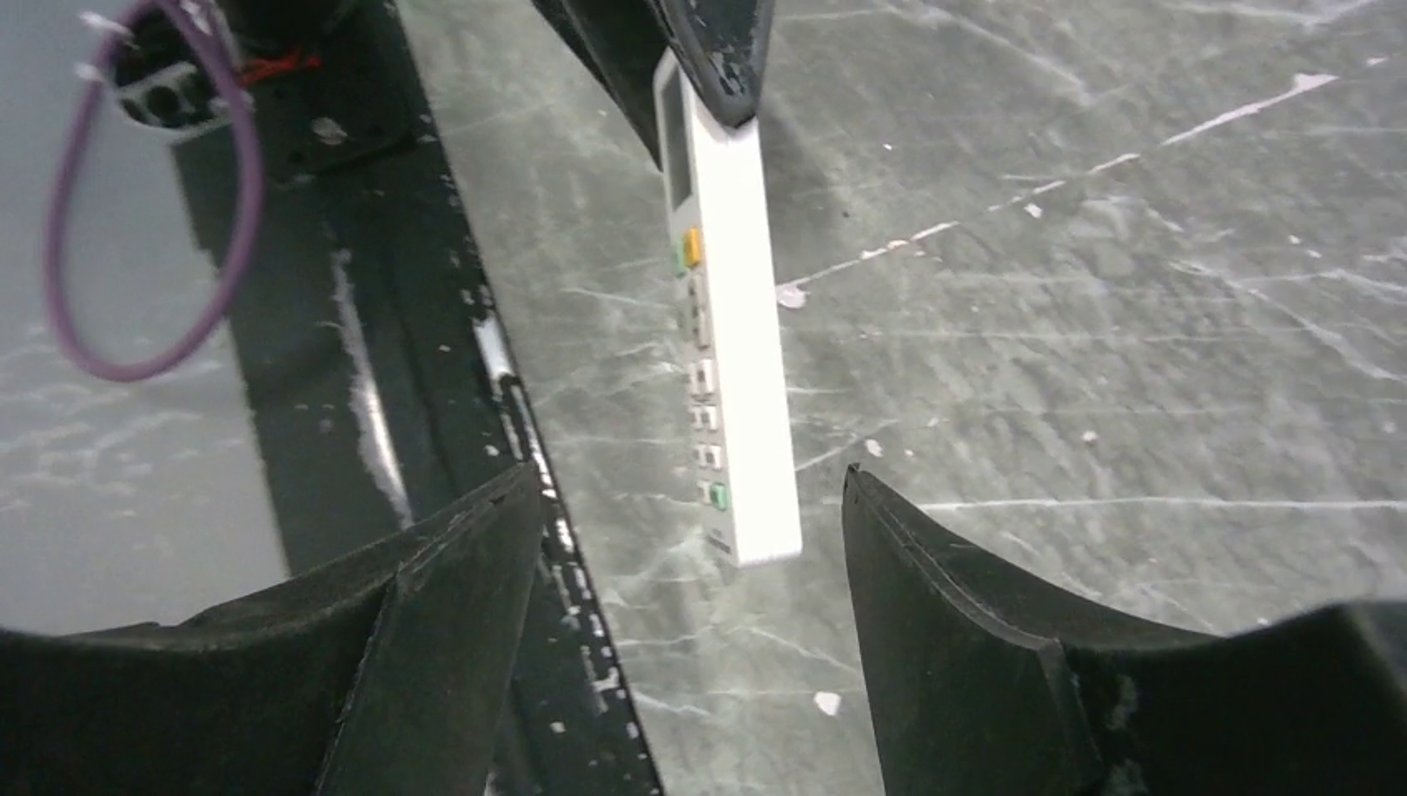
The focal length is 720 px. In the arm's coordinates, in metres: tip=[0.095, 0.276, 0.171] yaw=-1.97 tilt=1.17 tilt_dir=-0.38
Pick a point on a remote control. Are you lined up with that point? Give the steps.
Remote control: pixel (725, 375)
Where the gripper would land, going straight down: (705, 516)
Offset right in the picture ≈ 0.006 m
Offset up in the picture ≈ 0.034 m
Picture right, in the arm's axes = (cos(yaw), sin(yaw)) = (cos(-1.97), sin(-1.97)) = (-0.389, -0.921)
Picture up, in the arm's axes = (-sin(yaw), cos(yaw)) = (0.921, -0.389)
Move = offset right × picture right + offset up × picture up = 0.006 × (-0.389, -0.921) + 0.034 × (0.921, -0.389) = (0.029, -0.019) m
Goal = tip + move = (0.095, 0.276) + (0.029, -0.019) = (0.124, 0.257) m
Length of the move = √(0.029² + (-0.019)²) = 0.035 m
Lined up (within 0.02 m)? 0.035 ≥ 0.02, so no
